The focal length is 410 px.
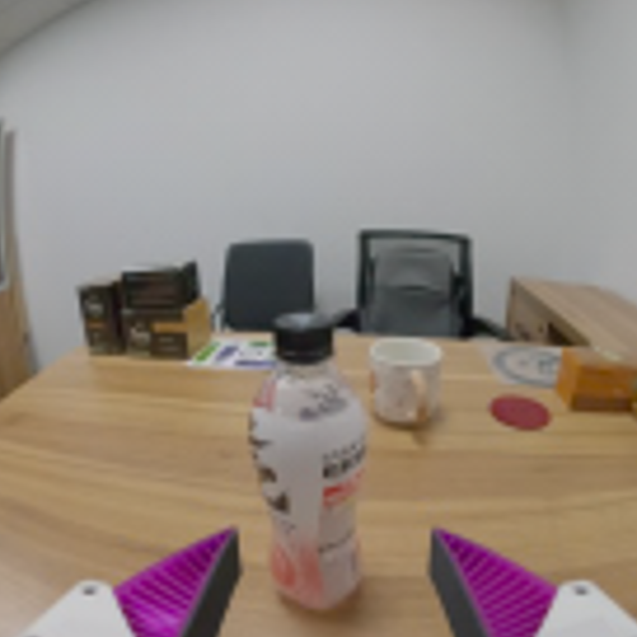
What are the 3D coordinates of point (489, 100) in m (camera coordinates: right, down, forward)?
(0.745, -1.027, 1.551)

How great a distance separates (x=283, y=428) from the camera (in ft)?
0.653

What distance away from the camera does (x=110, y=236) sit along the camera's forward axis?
6.390ft

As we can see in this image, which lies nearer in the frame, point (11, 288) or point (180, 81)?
point (180, 81)

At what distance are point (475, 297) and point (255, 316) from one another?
39.15 inches

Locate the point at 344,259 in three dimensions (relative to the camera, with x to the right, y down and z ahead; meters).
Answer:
(0.114, -0.268, 1.846)

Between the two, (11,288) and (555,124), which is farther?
(11,288)

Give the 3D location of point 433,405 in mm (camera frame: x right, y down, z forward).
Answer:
(143, 105, 489)

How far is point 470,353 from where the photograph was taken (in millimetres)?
715

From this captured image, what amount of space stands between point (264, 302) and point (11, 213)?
1834 mm

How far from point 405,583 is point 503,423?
28.7cm

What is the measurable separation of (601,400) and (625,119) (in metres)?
1.345

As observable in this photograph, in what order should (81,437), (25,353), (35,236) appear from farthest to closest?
(25,353) > (35,236) > (81,437)

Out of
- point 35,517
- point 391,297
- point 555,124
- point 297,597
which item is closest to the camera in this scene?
point 297,597

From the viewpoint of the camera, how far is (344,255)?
1840mm

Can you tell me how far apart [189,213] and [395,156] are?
3.222 feet

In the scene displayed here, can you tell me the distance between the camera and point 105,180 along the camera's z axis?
73.42 inches

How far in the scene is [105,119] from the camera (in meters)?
1.771

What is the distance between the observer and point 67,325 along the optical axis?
2.125m

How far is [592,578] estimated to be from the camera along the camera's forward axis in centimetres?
23.1

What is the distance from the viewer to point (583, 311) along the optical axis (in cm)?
102.6

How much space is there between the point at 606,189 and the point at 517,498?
1.595 metres
